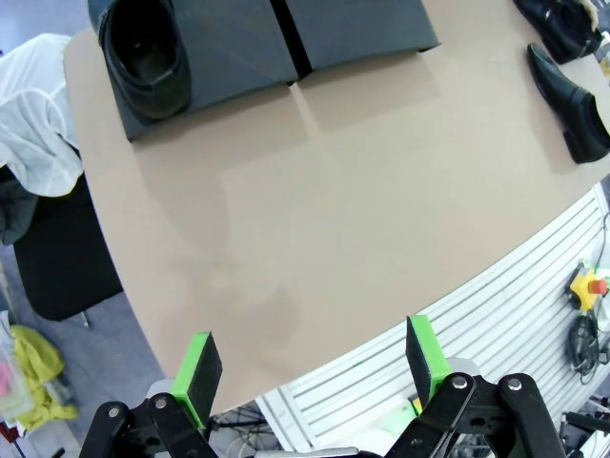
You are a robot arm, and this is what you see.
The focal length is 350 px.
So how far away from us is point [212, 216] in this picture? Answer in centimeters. I'd say 41.5 cm.
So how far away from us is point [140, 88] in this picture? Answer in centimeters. I'd say 27.2 cm.
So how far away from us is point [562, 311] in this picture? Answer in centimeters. I'd say 67.4 cm.
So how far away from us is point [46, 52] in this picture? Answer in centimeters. I'd say 51.0 cm.
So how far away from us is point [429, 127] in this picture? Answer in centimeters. I'd say 48.3 cm.
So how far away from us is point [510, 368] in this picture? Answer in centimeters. I'd say 63.2 cm.
